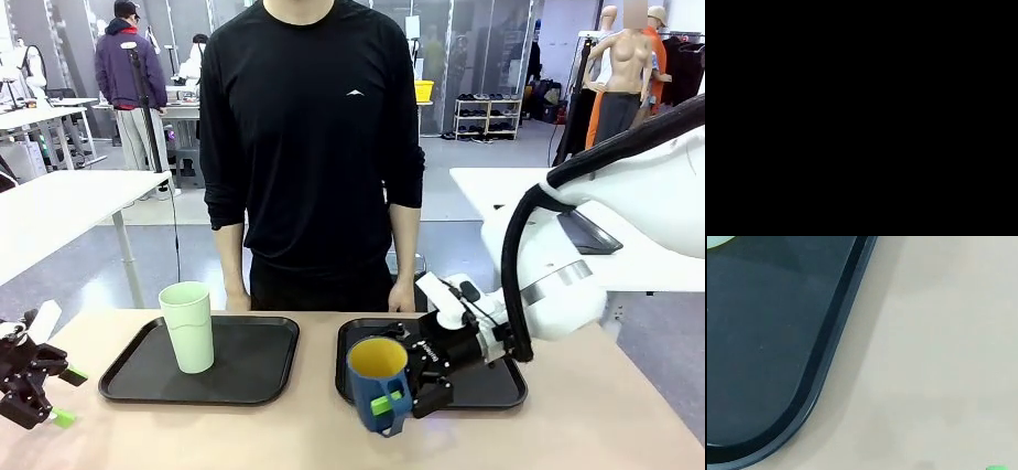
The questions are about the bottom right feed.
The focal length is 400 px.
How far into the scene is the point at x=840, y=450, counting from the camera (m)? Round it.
0.19 metres.
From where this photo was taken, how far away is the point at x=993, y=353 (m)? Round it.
0.20 metres.
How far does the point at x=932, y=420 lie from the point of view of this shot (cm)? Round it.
19 centimetres.
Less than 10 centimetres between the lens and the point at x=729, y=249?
No.
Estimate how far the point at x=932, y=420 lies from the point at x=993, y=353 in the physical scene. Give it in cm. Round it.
5 centimetres.
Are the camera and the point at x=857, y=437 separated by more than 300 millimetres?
No.
